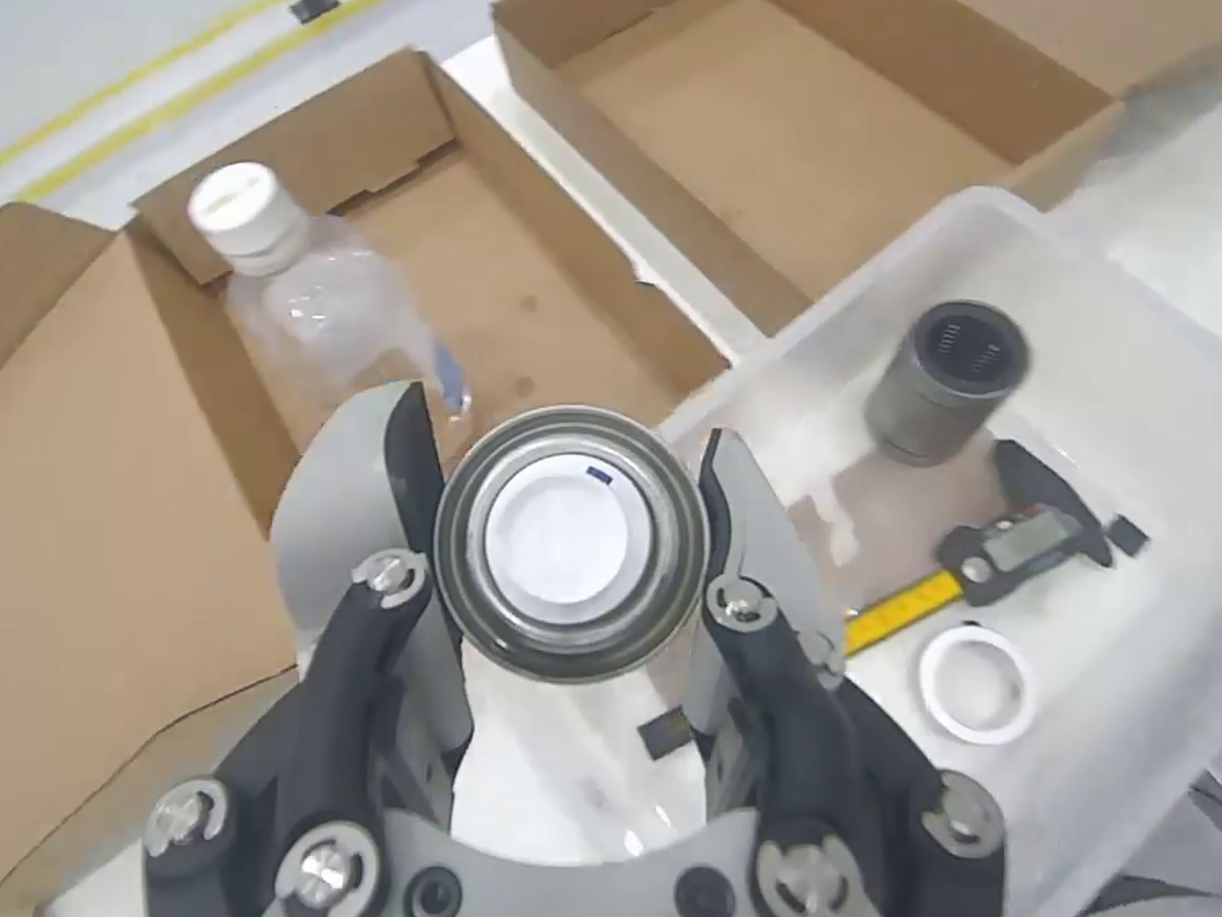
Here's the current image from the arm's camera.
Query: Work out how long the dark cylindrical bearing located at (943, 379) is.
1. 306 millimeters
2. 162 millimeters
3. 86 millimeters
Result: 3
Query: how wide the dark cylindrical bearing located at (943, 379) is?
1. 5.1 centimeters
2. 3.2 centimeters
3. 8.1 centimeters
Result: 1
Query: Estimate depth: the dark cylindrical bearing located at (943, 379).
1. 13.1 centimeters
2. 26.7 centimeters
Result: 2
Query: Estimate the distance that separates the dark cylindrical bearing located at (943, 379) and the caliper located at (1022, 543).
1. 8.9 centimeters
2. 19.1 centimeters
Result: 1
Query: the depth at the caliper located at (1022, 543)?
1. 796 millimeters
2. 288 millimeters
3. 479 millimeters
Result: 2
